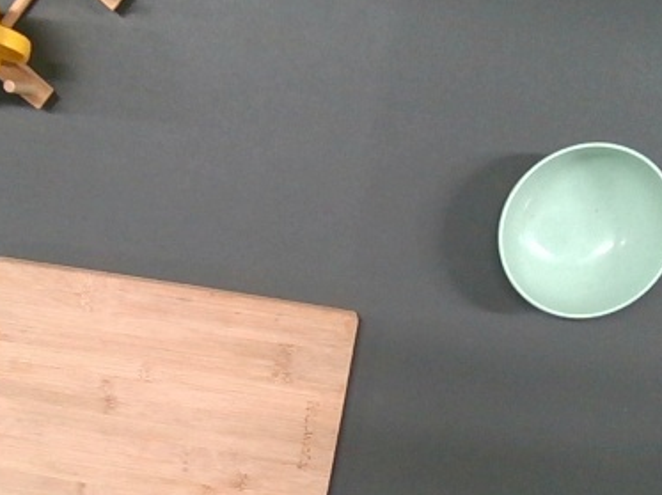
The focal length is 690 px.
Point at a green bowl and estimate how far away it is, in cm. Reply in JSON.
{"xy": [588, 220], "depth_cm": 56.1}
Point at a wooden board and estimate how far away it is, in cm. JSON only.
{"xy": [162, 405], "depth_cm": 62.9}
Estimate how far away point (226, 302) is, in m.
0.599
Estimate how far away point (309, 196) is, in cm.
58.3
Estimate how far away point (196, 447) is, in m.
0.638
